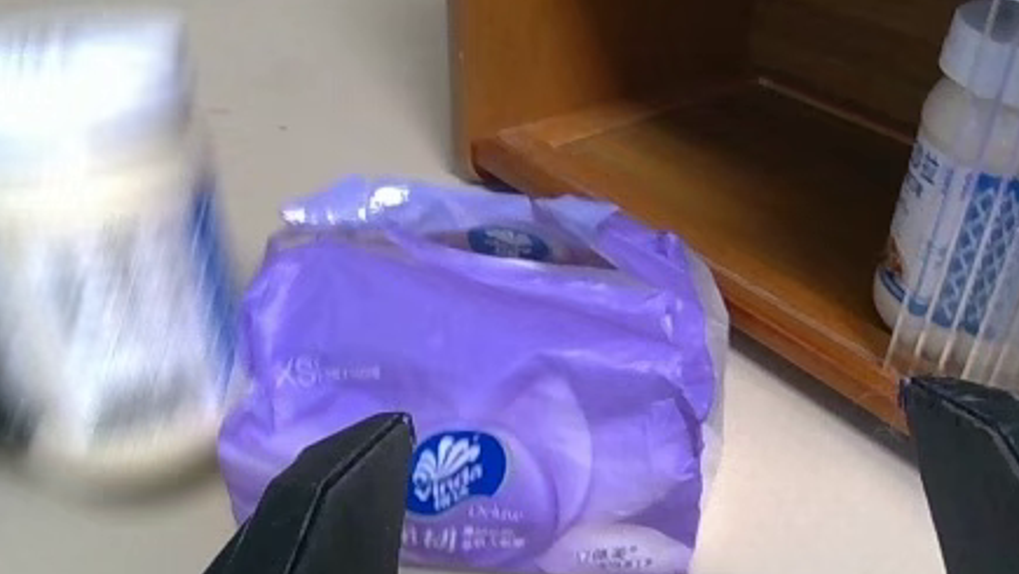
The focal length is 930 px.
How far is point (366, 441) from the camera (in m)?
0.10
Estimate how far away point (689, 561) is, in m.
0.21
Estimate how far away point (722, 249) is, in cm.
29.4
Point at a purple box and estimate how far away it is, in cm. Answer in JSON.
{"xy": [481, 397], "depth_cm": 18.6}
